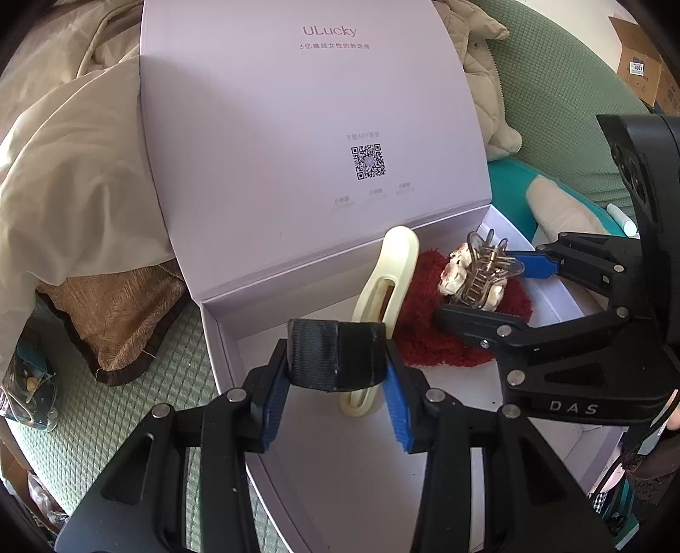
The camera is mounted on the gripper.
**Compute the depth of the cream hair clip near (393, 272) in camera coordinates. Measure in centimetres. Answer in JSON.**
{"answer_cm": 15.1}

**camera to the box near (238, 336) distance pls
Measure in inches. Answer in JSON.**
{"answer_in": 7.3}

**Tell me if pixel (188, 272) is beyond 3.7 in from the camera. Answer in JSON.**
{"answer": true}

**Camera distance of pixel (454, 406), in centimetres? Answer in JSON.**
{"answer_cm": 6.9}

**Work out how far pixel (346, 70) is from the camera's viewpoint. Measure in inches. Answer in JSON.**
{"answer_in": 5.1}

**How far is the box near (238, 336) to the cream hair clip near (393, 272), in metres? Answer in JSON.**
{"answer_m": 0.123}

